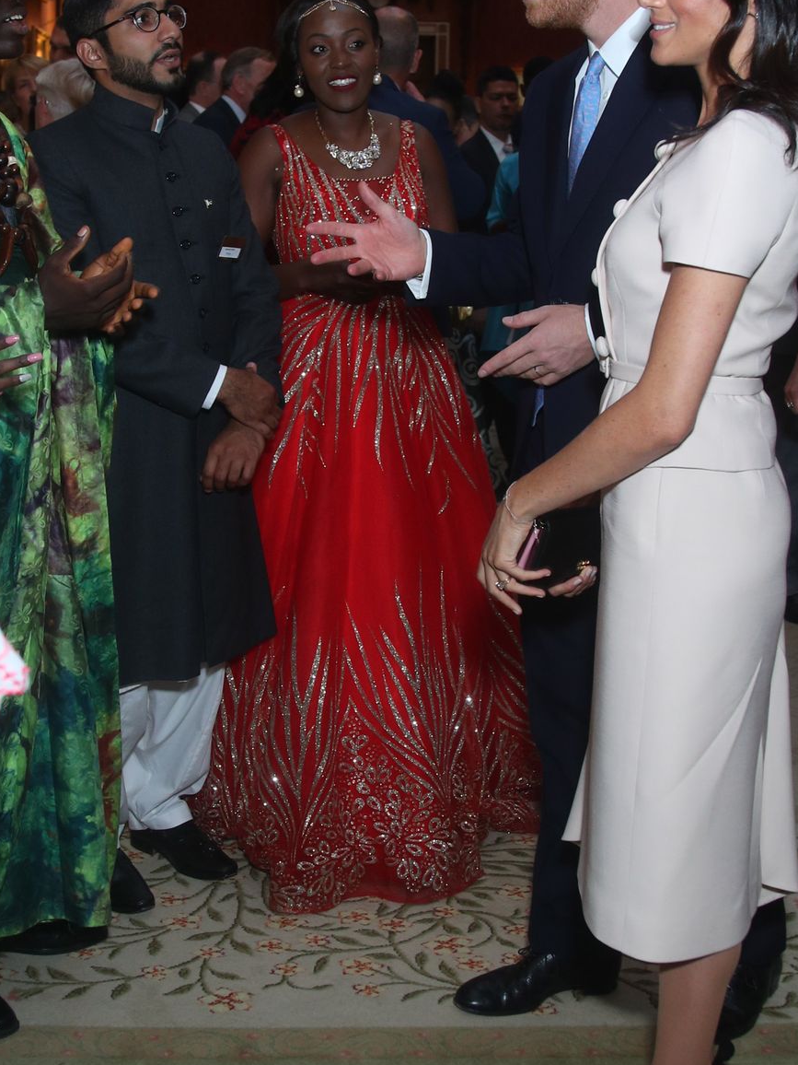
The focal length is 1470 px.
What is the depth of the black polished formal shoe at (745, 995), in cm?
266.8
